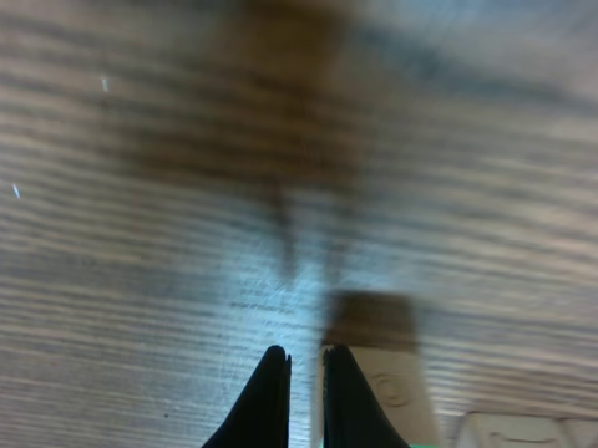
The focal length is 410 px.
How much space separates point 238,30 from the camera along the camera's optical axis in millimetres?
82

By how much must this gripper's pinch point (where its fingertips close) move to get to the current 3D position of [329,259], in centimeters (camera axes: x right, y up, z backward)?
(0.8, 2.5, -1.1)

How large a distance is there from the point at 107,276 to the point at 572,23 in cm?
12.4

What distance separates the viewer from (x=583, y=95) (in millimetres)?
85

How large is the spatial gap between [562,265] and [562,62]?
0.168 feet

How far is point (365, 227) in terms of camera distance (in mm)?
101

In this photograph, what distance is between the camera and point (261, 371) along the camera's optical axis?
0.260 feet

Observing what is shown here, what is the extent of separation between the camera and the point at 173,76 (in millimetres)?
87

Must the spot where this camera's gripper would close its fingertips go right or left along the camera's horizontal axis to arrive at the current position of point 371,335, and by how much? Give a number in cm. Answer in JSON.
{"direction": "right", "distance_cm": 2.2}

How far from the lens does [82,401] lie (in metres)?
0.136

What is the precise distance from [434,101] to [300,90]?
0.029 meters

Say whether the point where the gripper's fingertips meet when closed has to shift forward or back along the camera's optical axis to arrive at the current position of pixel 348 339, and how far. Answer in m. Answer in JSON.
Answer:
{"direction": "forward", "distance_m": 0.023}

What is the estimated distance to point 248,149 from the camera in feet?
0.307

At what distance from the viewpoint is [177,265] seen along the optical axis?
0.358 ft

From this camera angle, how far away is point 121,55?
85 millimetres

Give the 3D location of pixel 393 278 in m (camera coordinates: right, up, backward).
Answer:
(0.025, -0.014, -0.108)

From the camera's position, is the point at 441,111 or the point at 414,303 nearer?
the point at 441,111

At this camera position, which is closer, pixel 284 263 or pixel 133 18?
pixel 133 18

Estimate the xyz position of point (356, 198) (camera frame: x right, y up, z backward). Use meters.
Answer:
(0.014, 0.006, -0.098)

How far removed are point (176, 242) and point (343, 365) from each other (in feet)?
0.175

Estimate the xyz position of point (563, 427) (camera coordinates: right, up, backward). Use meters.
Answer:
(0.085, -0.065, -0.127)

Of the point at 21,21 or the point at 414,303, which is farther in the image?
the point at 414,303

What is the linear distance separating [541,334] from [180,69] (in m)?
0.118

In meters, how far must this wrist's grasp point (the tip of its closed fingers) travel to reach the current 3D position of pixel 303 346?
0.026

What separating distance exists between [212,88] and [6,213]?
0.211ft
